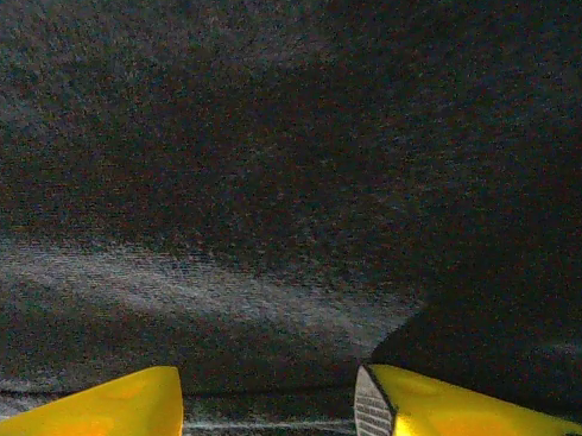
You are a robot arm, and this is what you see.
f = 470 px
Comparing the surface at (150, 261) and the surface at (305, 103), the smaller distance from the camera belongs to the surface at (305, 103).
The direct distance between the surface at (166, 8) and the surface at (64, 134) works out to 3.2 centimetres.
From the lens, the surface at (64, 134) is about 8.2 centimetres away.
distance from the surface at (305, 103) to the surface at (443, 339) is roughly 4.8 centimetres
The camera's distance to the surface at (329, 198) comes out to 7.6 centimetres.
